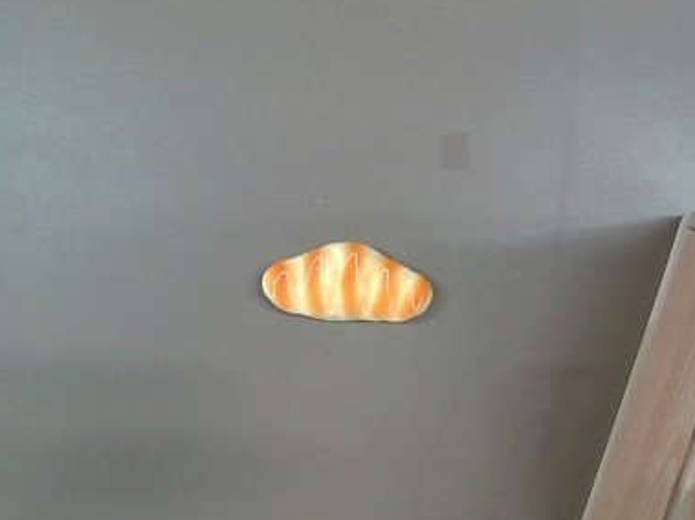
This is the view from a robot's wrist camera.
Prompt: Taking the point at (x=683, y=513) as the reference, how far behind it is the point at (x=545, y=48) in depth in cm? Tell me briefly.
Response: By about 16.4 centimeters.

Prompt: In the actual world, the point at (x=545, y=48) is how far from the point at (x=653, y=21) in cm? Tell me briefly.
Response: roughly 9.4 centimeters

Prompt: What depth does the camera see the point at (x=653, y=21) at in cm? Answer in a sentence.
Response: It's roughly 57.9 centimeters from the lens.

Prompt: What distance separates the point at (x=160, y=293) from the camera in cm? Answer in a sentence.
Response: I'd estimate 60.6 centimeters.

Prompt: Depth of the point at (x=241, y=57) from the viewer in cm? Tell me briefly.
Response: Somewhere near 60.2 centimeters.

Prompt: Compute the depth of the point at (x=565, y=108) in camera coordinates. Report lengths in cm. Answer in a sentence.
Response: It's 58.4 centimeters away.

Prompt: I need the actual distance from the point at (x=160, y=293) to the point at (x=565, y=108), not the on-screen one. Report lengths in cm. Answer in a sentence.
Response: I get 37.1 centimeters.

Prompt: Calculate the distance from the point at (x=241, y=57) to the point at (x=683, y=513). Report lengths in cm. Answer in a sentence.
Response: I'd say 47.6 centimeters.

